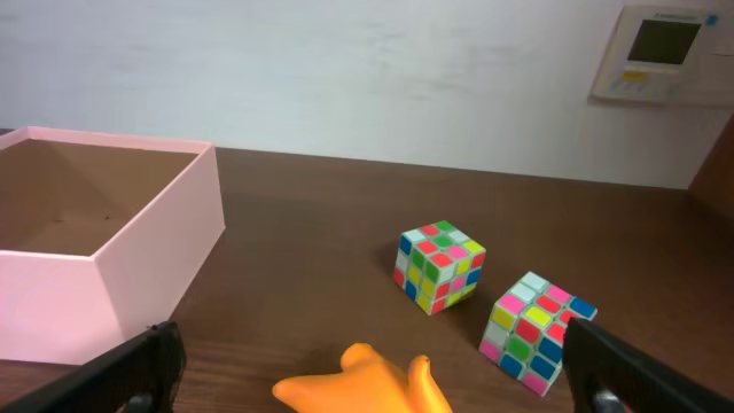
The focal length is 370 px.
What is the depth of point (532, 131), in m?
0.594
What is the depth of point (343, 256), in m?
0.398
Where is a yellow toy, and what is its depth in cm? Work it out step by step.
Position in the image: (367, 392)
Edges: (288, 378), (432, 378)
Size in pixels = 432 − 288 = 144 px
Actual size ≈ 7.9 cm
Depth = focal length × actual size ÷ size in pixels = 370 × 7.9 ÷ 144 = 20.3 cm
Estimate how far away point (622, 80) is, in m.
0.552
